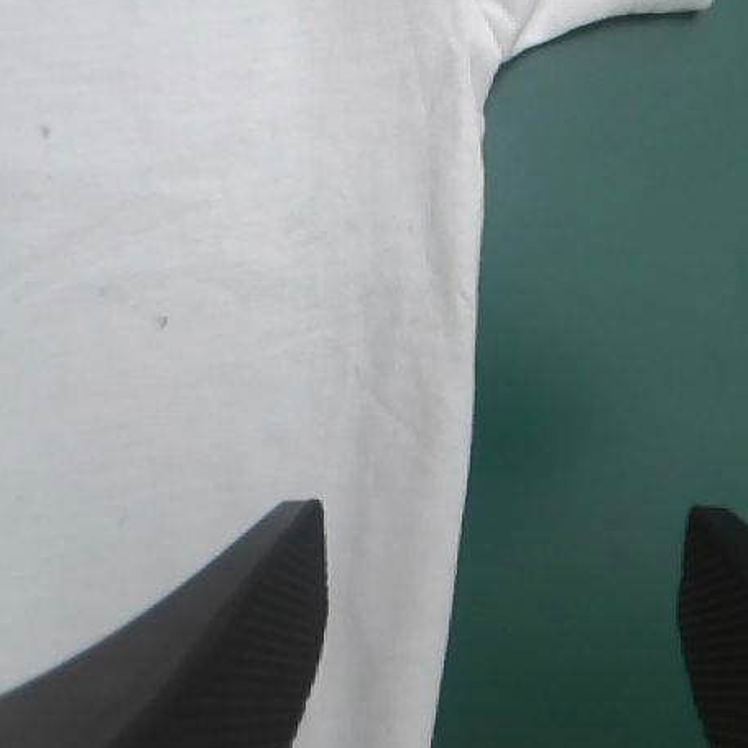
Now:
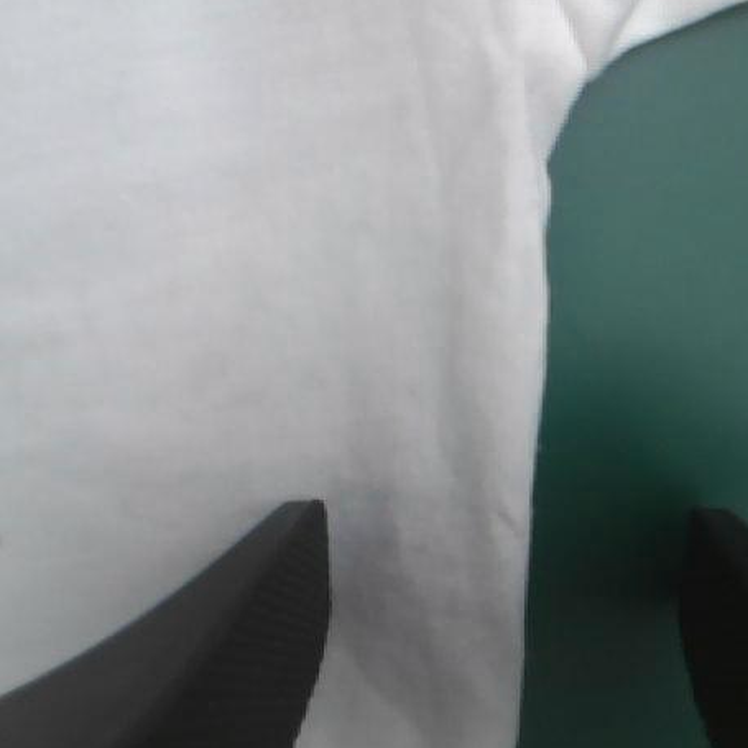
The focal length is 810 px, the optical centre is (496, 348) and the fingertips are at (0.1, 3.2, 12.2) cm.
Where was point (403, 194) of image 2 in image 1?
[404, 120]
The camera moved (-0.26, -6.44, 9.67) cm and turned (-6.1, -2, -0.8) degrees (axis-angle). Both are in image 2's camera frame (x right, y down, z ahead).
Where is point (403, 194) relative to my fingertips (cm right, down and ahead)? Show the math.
Same point in image 1: (404, 120)
Lens distortion: small
Without the rotation = (404, 120) rotated by (6.1, 2, 0.8) degrees = (434, 23)
Parallax in y = 23 - 194 = -171 px
Pixels from centre = 23 - 348 = -325 px
Depth = (focal length × move down - pixels from centre × move ahead) / parallax = (810 × (-6.44) - (-325) × 9.67) / (-171) = (-5216.4 - (-3142.75)) / (-171) = -2073.65 / (-171) = 12.1 cm
Right of the camera = (x - centre x) × depth / focal length = (403 - 496) × 12.1 / 810 = -1.4 cm
Down from the camera = (y - centre y) × depth / focal length = (194 - 348) × 12.1 / 810 = -2.3 cm
Offset = (right, down, depth) - fingertips = (-1.4, -2.3, 12.1) - (0.1, 3.2, 12.2) = (-1.5, -5.5, -0.1) cm
If I closed now, would that point be between the fingertips? no
